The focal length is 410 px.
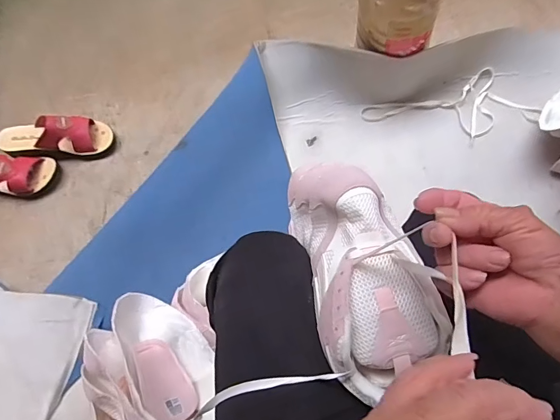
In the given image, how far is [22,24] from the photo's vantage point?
3.668ft

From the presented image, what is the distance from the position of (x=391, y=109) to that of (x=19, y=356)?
878 millimetres

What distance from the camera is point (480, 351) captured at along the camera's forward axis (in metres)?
0.343

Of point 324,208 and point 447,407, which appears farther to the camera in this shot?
point 324,208

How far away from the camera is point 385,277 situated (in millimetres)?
359

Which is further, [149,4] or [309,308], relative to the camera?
[149,4]

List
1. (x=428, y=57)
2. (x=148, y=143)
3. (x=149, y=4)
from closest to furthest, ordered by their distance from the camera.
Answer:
(x=428, y=57)
(x=148, y=143)
(x=149, y=4)

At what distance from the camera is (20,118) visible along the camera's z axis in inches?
40.23

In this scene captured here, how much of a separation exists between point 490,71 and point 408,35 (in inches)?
9.88

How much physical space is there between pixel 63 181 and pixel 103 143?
0.117 metres

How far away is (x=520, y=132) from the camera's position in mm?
826

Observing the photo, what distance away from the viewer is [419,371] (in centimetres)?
16.5

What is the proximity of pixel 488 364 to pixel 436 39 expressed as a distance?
0.883 m

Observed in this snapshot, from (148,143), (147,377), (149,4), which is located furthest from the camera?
(149,4)

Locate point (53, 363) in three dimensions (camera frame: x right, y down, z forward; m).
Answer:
(-0.418, 0.292, 0.790)

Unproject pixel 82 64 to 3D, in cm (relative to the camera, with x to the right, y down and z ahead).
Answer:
(-44.9, -32.9, 105.9)

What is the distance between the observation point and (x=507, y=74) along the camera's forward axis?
0.924 m

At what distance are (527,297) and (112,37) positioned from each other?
3.579 ft

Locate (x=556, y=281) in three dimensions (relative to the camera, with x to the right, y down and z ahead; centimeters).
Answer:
(17.0, 4.4, 22.9)

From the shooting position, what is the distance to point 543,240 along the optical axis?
0.764 ft

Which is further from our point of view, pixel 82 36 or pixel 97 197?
pixel 82 36

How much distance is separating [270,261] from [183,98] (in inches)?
26.61

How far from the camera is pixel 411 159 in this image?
2.859 ft
